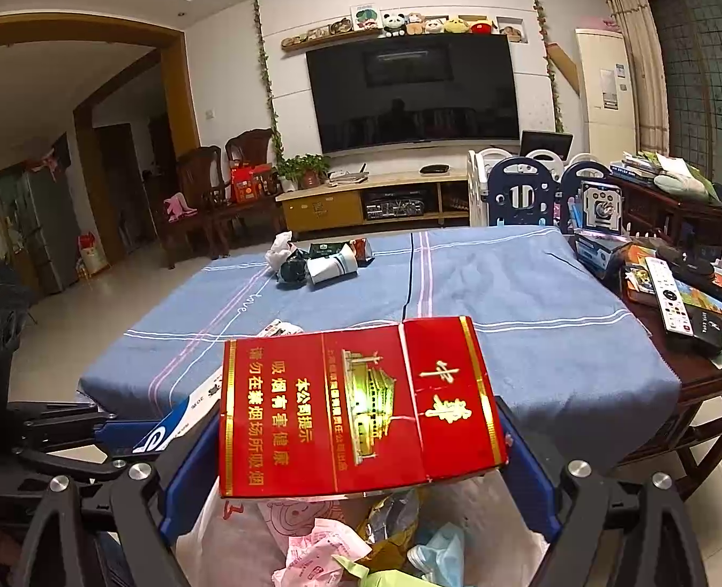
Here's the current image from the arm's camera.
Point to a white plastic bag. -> column 227, row 549
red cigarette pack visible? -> yes
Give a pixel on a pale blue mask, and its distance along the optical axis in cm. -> column 444, row 554, 24 cm
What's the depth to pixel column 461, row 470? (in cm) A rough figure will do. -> 8 cm
